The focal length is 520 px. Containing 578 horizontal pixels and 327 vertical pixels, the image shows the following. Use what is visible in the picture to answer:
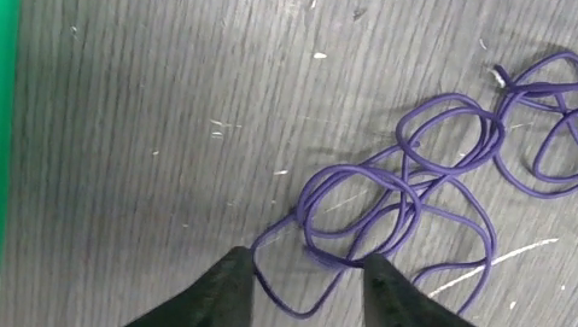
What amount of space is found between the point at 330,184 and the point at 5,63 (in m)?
0.091

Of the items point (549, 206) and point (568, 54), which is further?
point (549, 206)

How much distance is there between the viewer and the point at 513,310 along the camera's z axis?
19.9cm

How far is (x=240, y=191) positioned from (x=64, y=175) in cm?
4.7

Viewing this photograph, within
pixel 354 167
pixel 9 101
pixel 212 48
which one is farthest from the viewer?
pixel 354 167

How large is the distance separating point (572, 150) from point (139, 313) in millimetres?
154

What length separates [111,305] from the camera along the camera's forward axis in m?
0.156

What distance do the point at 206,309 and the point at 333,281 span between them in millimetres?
81

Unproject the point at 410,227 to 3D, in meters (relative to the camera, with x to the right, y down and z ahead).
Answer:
(0.040, 0.021, 0.167)

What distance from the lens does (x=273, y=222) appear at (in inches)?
6.24

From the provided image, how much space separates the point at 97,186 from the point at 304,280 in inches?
2.78

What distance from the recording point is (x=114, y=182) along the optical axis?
0.467 ft

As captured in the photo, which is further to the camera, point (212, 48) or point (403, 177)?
point (403, 177)

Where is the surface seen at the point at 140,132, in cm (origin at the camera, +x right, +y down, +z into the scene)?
(-3.9, -0.8, 13.9)

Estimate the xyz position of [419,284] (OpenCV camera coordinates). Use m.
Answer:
(0.047, 0.043, 0.182)

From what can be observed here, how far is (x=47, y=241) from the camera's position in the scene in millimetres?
144

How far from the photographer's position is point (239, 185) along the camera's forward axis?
0.151 m

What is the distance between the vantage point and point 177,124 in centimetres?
14.1

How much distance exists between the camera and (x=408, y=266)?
0.178m

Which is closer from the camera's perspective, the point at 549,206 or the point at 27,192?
the point at 27,192

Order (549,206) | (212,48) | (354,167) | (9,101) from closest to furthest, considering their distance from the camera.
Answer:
(9,101)
(212,48)
(354,167)
(549,206)

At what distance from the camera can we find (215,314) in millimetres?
95
